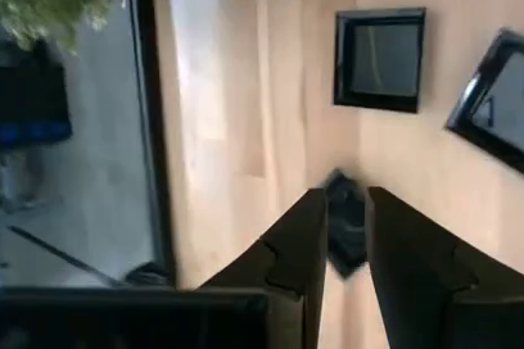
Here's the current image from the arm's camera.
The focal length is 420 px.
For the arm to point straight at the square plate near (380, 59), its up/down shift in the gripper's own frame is 1cm up.
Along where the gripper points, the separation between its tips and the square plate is 18cm.
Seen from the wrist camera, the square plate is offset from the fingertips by 5cm to the right.
